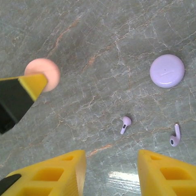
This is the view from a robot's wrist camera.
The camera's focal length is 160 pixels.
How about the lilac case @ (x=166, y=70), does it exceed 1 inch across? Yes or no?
Yes.
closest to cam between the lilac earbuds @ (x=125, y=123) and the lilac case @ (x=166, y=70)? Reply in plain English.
It looks like the lilac case is nearer.
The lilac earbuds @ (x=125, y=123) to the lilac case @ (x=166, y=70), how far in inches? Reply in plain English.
Around 4.2 inches, point to point.
